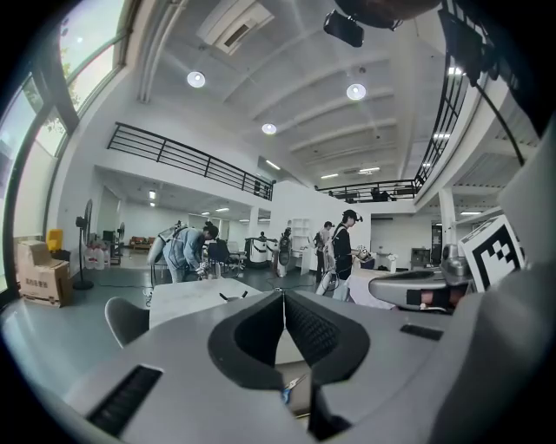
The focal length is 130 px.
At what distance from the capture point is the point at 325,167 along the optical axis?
7.150m

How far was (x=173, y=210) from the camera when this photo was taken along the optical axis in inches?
218.50

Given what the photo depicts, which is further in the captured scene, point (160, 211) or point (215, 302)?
point (160, 211)

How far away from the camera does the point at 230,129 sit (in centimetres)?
432.8

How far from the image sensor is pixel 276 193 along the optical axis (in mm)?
5534

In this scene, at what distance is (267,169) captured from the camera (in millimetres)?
6618

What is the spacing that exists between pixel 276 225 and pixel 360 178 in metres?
5.767

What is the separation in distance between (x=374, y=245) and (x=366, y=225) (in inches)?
94.97

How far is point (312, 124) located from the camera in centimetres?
474.6

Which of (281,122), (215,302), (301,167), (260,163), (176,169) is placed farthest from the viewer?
(301,167)

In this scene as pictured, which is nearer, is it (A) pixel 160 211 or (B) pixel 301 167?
(A) pixel 160 211

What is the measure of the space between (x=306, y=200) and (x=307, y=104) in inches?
147.91

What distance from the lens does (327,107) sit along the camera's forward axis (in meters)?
3.794

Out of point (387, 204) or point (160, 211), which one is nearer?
point (387, 204)

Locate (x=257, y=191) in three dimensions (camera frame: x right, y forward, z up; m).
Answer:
(-0.961, 5.607, 1.427)

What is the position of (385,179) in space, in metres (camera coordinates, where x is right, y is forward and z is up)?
(5.978, 6.035, 2.532)

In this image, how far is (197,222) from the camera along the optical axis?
670.4cm

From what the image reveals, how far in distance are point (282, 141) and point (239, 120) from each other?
7.772ft

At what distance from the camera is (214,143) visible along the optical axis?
396.1cm

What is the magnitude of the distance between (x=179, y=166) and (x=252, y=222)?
126.05 inches

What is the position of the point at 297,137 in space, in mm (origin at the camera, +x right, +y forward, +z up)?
(862, 5588, 4141)

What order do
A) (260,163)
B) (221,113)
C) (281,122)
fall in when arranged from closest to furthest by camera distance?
(221,113), (281,122), (260,163)

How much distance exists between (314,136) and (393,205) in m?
4.563
